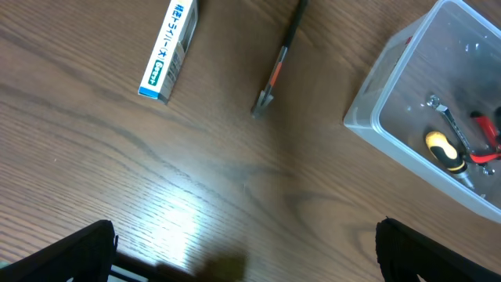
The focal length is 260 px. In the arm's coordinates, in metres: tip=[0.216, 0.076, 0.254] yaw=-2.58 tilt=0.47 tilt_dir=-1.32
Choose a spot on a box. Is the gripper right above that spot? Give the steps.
Box: pixel (182, 16)
Going straight down, the gripper lands at: (222, 164)
Offset right in the image: about -0.048 m
Offset up in the image: about 0.167 m
Image right, in the arm's axes = (cos(yaw), sin(yaw)) = (cos(-2.58), sin(-2.58)) = (-0.846, -0.533)
Image up, in the arm's axes = (-sin(yaw), cos(yaw)) = (0.533, -0.846)
Move = offset right * image right + offset up * image up = -0.048 * (-0.846, -0.533) + 0.167 * (0.533, -0.846) = (0.130, -0.116) m
Goal = tip + move = (0.216, 0.076) + (0.130, -0.116) = (0.346, -0.040) m
Length of the move = sqrt(0.130^2 + (-0.116)^2) = 0.174 m
Lined up (within 0.02 m)? 0.174 >= 0.02, so no
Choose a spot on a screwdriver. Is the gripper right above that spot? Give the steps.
Screwdriver: pixel (444, 152)
Going straight down, the gripper lands at: (222, 164)
Offset right in the image: about 0.333 m
Offset up in the image: about 0.019 m
Image right, in the arm's axes = (cos(yaw), sin(yaw)) = (cos(-2.58), sin(-2.58)) = (-0.846, -0.533)
Image up, in the arm's axes = (-sin(yaw), cos(yaw)) = (0.533, -0.846)
Move = offset right * image right + offset up * image up = 0.333 * (-0.846, -0.533) + 0.019 * (0.533, -0.846) = (-0.272, -0.194) m
Goal = tip + move = (0.216, 0.076) + (-0.272, -0.194) = (-0.056, -0.118) m
Length of the move = sqrt((-0.272)^2 + (-0.194)^2) = 0.334 m
Lined up (within 0.02 m)? 0.334 >= 0.02, so no
